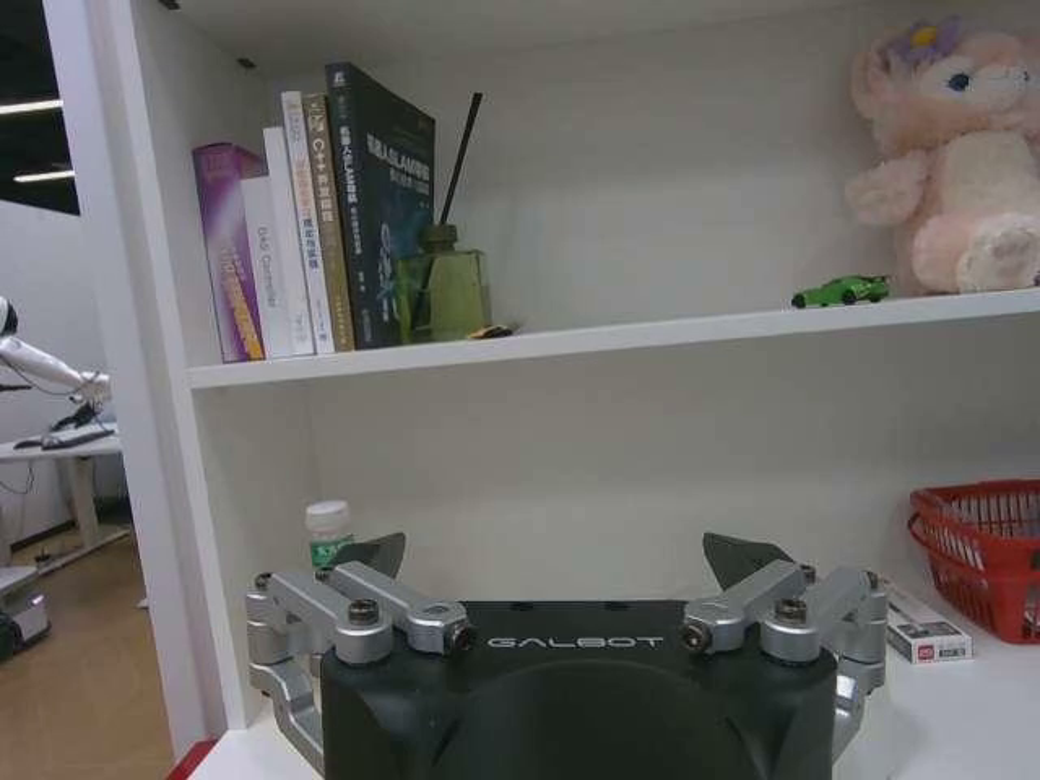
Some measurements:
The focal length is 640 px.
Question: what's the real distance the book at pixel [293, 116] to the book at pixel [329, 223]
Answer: Approximately 9.8 centimeters.

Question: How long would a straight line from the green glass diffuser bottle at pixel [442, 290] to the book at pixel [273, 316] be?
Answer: Approximately 16.5 centimeters.

